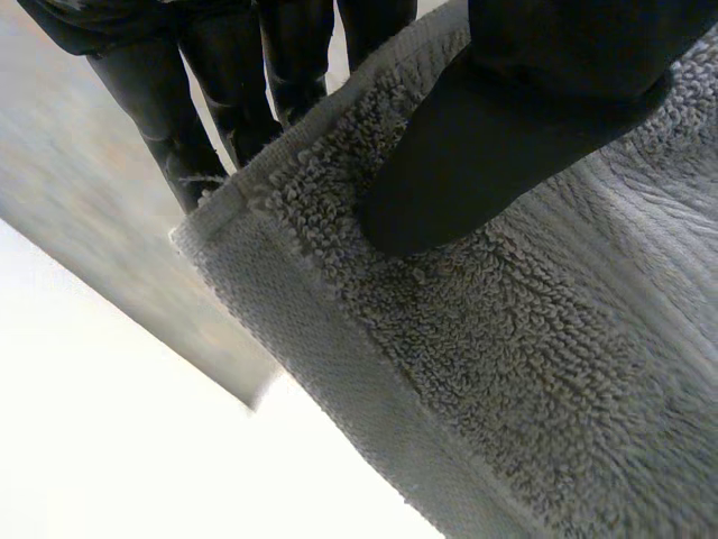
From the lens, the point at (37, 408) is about 17.2 in away.
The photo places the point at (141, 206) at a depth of 24.9 in.
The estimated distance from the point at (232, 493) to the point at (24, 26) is 24.9 in.
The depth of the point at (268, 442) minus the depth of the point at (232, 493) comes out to 3.3 in.
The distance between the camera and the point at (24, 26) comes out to 21.6 in.
